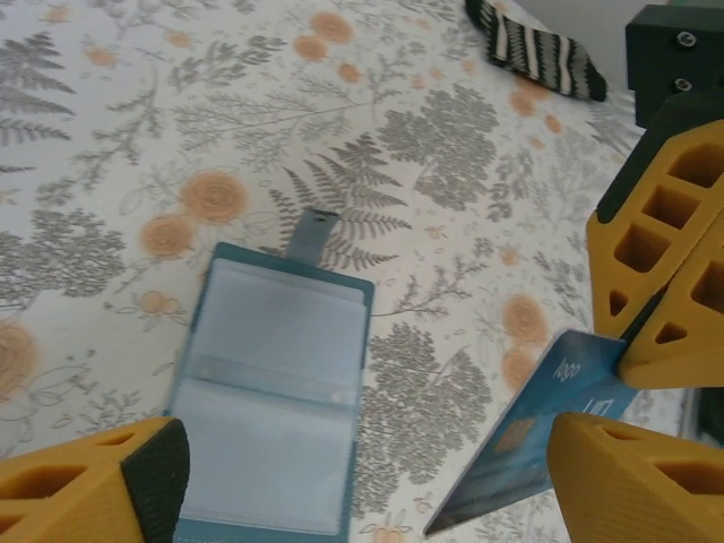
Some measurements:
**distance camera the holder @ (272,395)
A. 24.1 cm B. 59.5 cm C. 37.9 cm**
A

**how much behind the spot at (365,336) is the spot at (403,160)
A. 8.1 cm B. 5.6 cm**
A

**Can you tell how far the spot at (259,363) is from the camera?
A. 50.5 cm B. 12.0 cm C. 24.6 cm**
C

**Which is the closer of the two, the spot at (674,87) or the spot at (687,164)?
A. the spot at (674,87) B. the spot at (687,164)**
B

